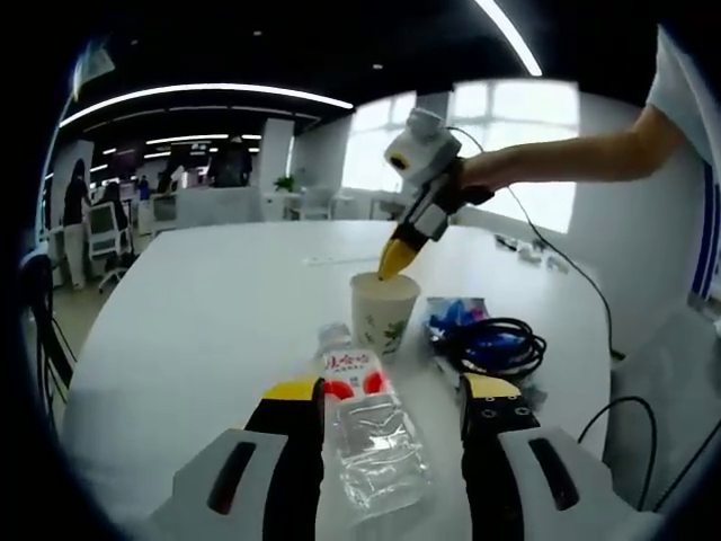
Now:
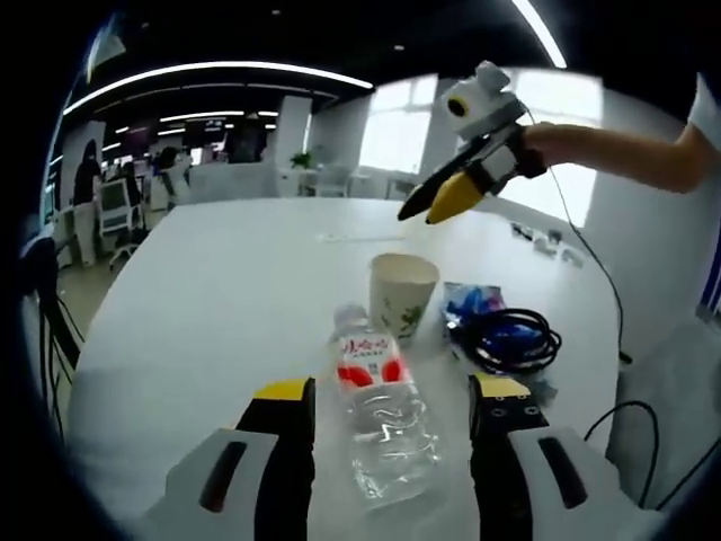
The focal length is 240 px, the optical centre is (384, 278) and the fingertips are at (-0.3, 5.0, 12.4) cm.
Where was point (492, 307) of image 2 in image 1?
[476, 318]
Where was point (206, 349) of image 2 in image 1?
[196, 370]
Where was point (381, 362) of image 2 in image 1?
[362, 375]
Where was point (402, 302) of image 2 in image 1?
[385, 319]
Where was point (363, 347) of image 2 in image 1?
[344, 362]
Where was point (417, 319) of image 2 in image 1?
[400, 334]
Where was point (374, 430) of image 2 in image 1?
[359, 441]
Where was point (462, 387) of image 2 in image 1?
[448, 398]
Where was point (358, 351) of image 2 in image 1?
[340, 365]
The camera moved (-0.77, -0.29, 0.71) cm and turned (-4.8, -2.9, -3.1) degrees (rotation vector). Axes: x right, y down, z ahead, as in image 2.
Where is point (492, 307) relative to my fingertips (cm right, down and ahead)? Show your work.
In image 1: (476, 318)
Lens distortion: small
Without the rotation = (476, 318) rotated by (4.8, 2.9, 3.1) degrees = (487, 303)
Shift in x = 487 - 492 = -5 px, too small to triangulate
Estimated depth ~ 31.5 cm
Right of the camera ~ 15.5 cm
Down from the camera ~ 4.1 cm
From the fingertips = (right, down, depth) - fingertips = (15.5, 4.1, 31.5) - (-0.3, 5.0, 12.4) = (15.8, -0.9, 19.1) cm
Would the fingertips close on that exact spot? no
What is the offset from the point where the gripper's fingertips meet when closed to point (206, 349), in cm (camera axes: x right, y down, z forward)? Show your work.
In image 1: (196, 370)
Lens distortion: too large to triangulate
Estimated depth ~ 17.8 cm
Right of the camera ~ -17.3 cm
Down from the camera ~ 7.0 cm
From the fingertips = (right, down, depth) - fingertips = (-17.3, 7.0, 17.8) - (-0.3, 5.0, 12.4) = (-17.0, 2.0, 5.4) cm
Would the fingertips close on that exact spot? no
